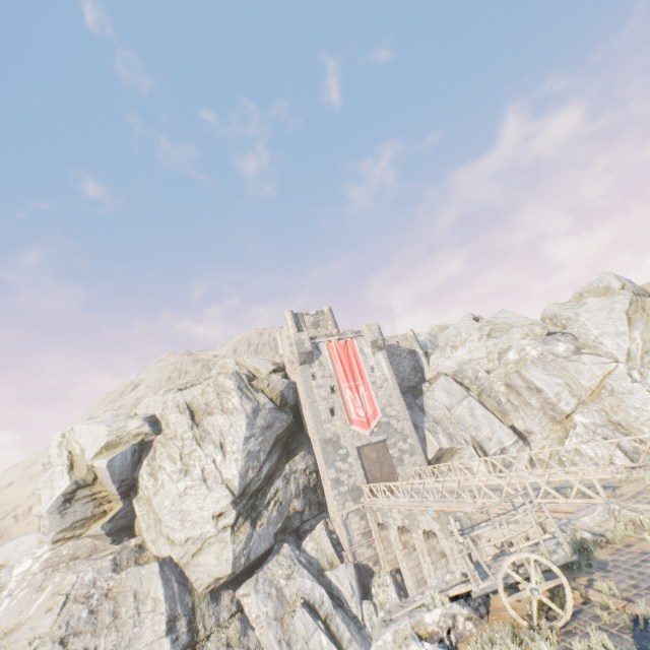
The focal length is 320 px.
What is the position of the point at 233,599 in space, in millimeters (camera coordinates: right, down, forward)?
(-5709, 17065, 20188)

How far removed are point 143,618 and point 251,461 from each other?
9.73 metres

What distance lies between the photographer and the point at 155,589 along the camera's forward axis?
19.2 metres

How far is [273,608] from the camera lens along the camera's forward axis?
64.0 ft

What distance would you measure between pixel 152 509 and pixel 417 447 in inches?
836

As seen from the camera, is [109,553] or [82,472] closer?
[109,553]

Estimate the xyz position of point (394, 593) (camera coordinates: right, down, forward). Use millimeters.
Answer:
(4489, 17332, 20969)

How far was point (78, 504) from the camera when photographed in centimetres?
2336

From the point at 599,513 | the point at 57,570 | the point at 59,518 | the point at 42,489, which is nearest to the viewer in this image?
the point at 599,513

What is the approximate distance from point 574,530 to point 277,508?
1953 cm

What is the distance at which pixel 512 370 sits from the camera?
3159 cm

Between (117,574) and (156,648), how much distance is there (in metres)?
5.49

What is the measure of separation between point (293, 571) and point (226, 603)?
4247 millimetres

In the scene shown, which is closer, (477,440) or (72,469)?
(72,469)

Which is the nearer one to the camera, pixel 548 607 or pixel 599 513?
pixel 548 607

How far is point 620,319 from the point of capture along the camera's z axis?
2770 centimetres

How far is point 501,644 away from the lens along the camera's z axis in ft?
18.4

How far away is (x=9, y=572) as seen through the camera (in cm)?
2422

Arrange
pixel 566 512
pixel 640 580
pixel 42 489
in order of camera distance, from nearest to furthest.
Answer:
1. pixel 640 580
2. pixel 566 512
3. pixel 42 489

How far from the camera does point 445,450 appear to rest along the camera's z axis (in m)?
28.9

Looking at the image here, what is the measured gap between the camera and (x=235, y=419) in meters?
25.4

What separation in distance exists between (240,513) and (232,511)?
0.82 meters

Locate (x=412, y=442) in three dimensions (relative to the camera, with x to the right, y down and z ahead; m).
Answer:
(7.78, 10.39, 28.80)
